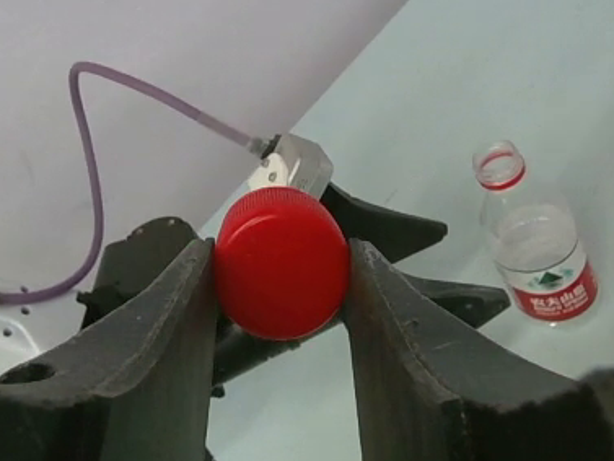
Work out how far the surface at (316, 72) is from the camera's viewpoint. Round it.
94 cm

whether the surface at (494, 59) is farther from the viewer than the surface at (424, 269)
Yes

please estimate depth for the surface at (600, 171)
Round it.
57 cm

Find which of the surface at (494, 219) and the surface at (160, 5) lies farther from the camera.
The surface at (160, 5)

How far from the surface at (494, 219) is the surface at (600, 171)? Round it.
20 cm

